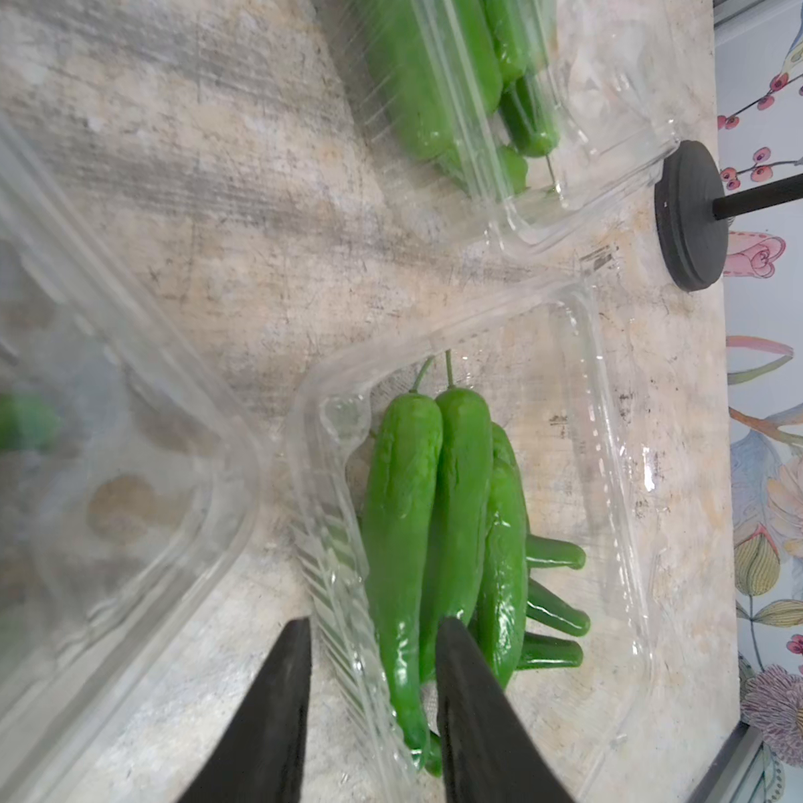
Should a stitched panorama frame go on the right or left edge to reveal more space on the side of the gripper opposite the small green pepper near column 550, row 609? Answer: left
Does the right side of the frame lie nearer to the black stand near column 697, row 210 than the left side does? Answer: yes
